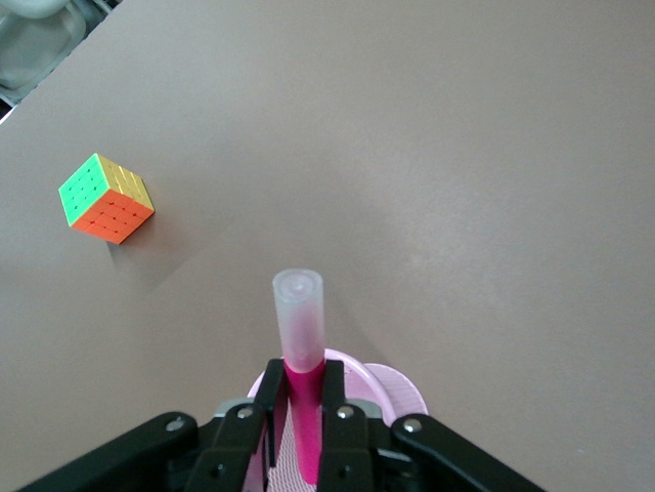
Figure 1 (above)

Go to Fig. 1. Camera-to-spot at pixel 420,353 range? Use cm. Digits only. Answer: 28.4
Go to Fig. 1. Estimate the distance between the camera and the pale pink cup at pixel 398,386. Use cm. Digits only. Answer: 26.2
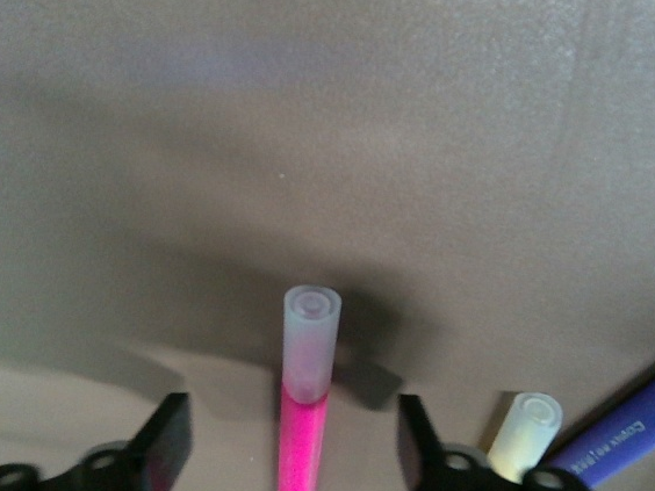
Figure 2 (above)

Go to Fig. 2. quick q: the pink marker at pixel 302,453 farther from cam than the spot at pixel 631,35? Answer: yep
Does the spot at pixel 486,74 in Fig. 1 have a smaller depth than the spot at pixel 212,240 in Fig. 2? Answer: nope
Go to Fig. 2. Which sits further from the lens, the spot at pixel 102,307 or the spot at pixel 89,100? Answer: spot at pixel 102,307
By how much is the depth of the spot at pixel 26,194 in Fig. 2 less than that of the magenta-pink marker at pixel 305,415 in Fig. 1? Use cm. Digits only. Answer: 4.0
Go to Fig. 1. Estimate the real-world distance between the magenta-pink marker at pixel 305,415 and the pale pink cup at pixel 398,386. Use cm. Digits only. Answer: 12.5
